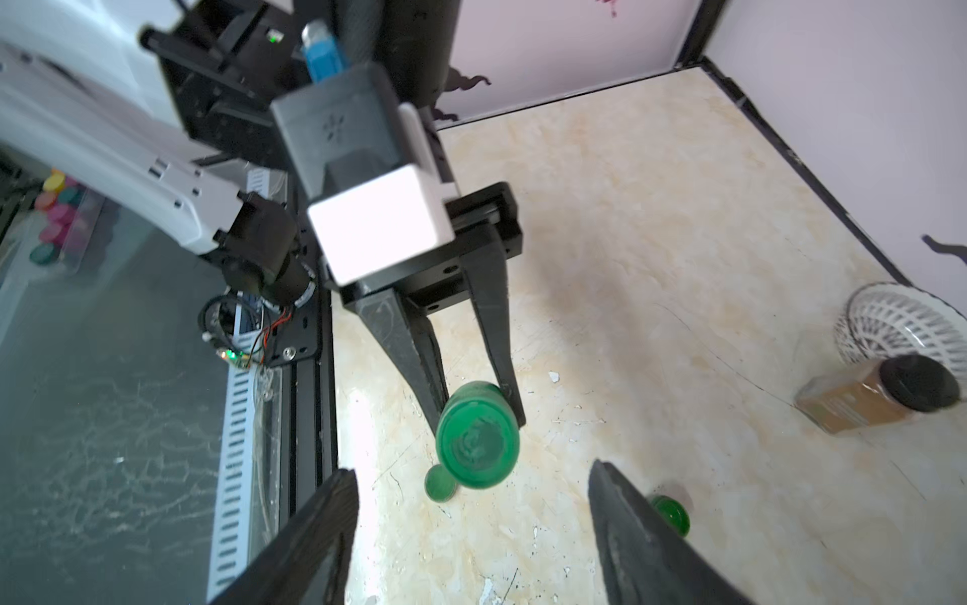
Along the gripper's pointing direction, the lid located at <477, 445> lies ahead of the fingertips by 0.03 meters.
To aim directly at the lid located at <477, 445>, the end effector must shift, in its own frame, down.
